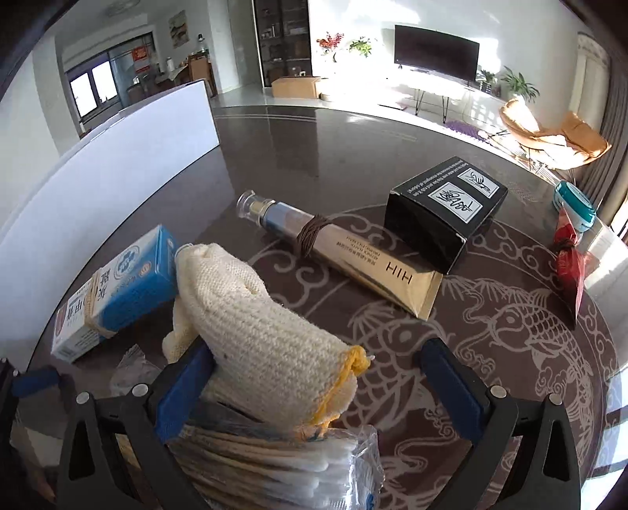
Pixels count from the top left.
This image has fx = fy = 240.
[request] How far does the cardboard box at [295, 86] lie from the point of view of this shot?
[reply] In camera coordinates, the cardboard box at [295, 86] has a depth of 2.11 m.
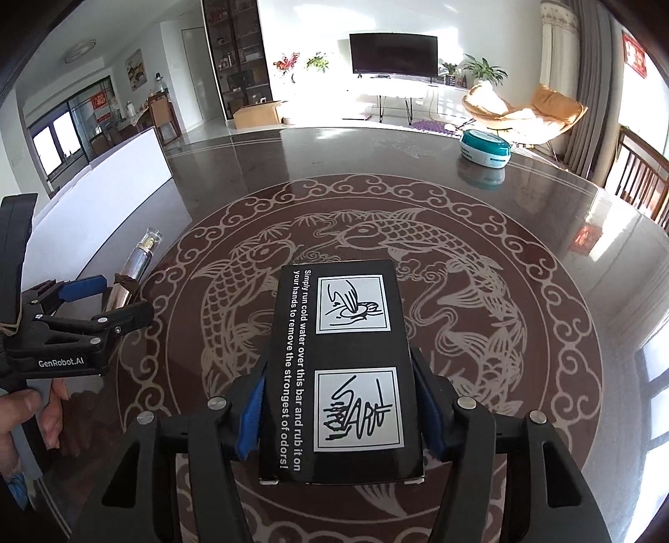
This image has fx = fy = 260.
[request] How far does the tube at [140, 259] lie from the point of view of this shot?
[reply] In camera coordinates, the tube at [140, 259] has a depth of 0.18 m.
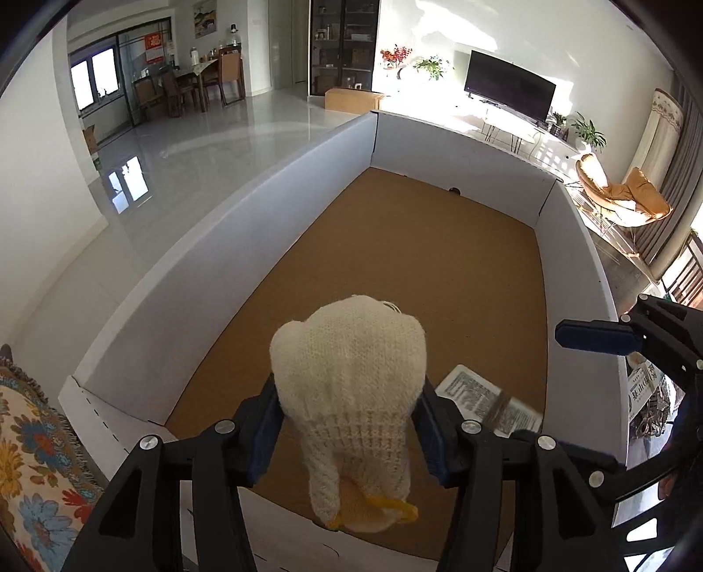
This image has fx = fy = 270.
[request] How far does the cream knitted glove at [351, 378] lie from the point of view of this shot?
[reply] In camera coordinates, the cream knitted glove at [351, 378] has a depth of 0.09 m.
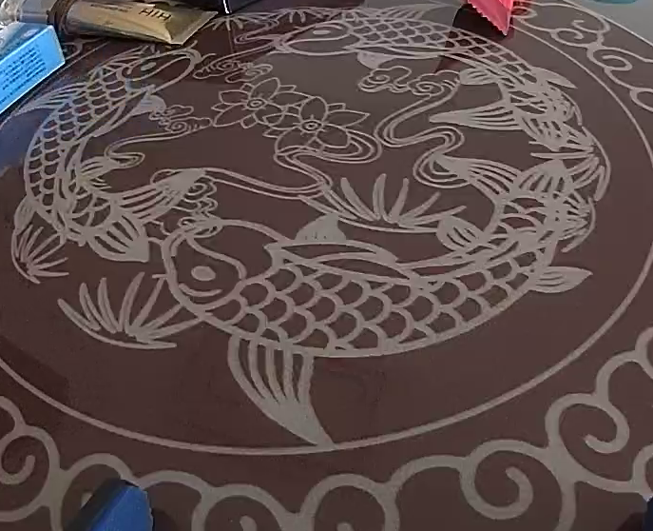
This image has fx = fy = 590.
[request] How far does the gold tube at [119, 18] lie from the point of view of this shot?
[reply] In camera coordinates, the gold tube at [119, 18] has a depth of 0.26 m.
